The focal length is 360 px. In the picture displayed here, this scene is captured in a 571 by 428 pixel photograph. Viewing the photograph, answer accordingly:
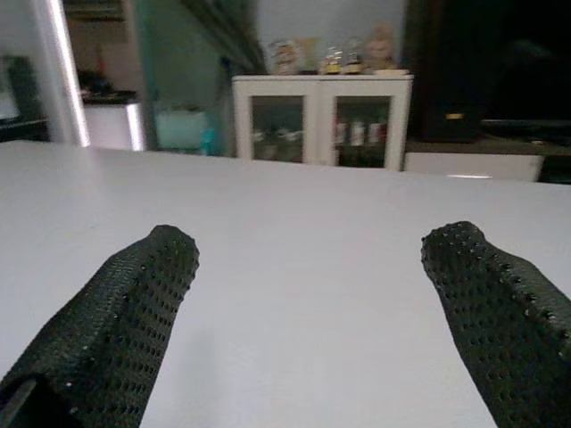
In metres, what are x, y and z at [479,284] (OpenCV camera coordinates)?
(0.043, 0.017, 0.079)

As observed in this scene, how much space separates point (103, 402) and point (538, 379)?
0.07 metres

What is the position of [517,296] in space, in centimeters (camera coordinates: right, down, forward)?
(4.3, 1.6, 6.7)

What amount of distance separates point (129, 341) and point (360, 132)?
51.21 inches

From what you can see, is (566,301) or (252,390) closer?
(566,301)

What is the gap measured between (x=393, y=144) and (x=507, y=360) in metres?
1.24

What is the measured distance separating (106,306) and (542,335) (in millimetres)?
75

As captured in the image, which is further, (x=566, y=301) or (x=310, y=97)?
(x=310, y=97)

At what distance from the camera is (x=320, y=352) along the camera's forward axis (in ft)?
0.93

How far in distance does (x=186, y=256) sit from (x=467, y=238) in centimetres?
7.2

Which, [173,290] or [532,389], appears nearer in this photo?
[532,389]

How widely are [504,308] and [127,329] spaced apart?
0.07 m

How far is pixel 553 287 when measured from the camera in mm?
67

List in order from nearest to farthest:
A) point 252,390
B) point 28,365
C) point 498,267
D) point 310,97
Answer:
point 28,365
point 498,267
point 252,390
point 310,97

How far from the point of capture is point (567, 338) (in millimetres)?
57

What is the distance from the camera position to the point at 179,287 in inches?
3.66

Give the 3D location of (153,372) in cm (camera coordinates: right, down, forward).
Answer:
(-2.8, 3.5, 7.6)

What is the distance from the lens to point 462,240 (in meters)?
0.09

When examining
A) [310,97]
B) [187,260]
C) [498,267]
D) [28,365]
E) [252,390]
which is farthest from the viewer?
[310,97]

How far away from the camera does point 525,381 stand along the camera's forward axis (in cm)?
6.5

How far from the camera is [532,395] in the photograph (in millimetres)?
64

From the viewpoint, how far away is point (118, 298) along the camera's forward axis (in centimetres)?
6.5

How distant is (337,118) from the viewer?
50.19 inches
